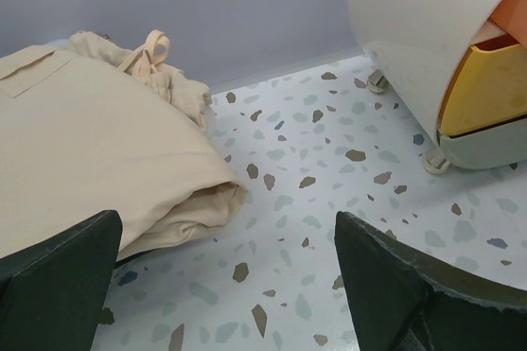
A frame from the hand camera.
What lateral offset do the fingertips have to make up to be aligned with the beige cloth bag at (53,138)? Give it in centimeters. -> 13.7 cm left.
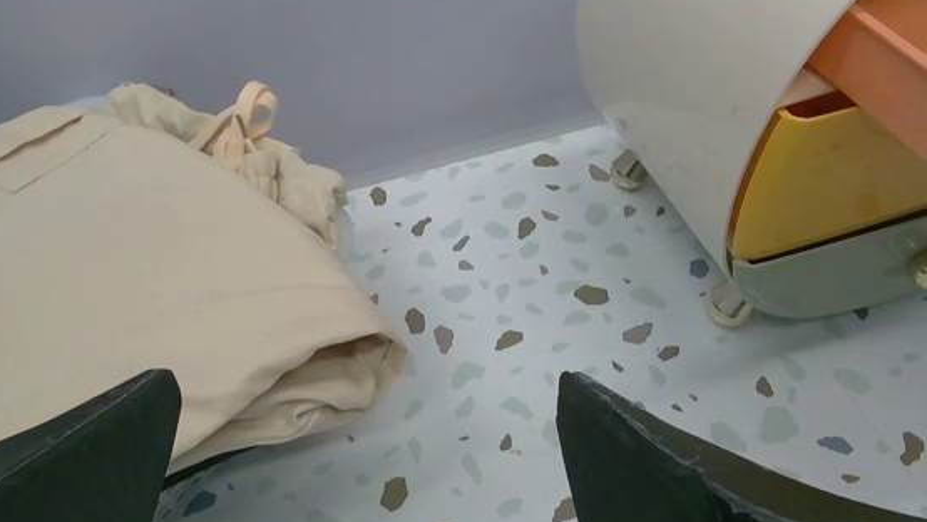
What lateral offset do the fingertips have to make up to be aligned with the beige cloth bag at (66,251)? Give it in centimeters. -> 14.4 cm left.
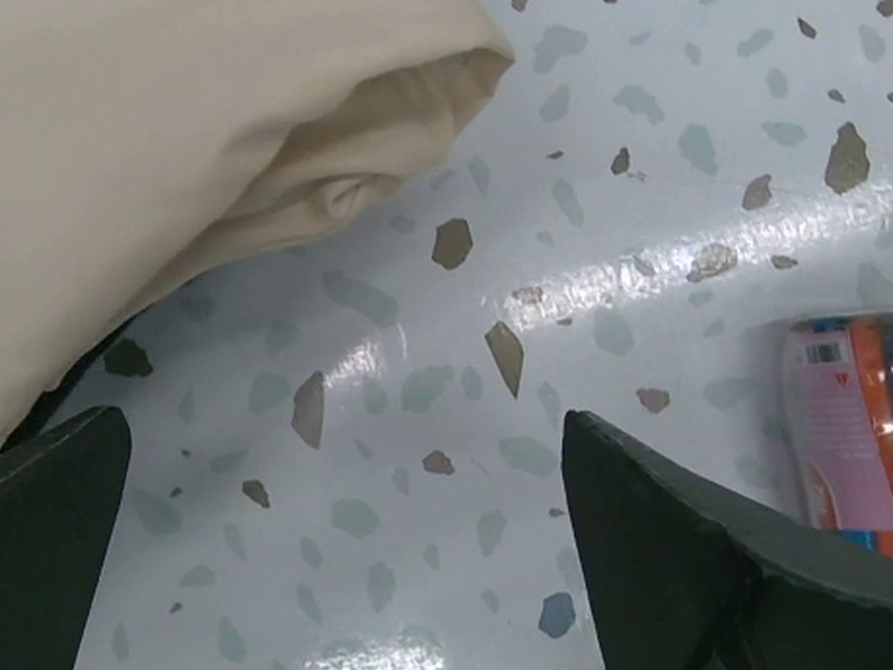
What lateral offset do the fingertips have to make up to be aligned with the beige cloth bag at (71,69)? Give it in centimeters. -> 5.2 cm left.
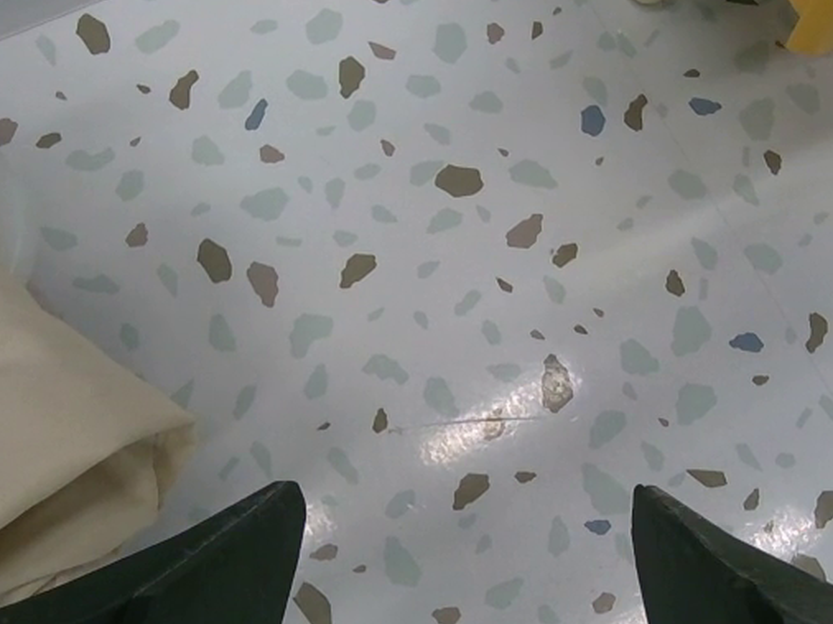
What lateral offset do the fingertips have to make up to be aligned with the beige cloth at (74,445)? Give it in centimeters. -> 8.3 cm left.
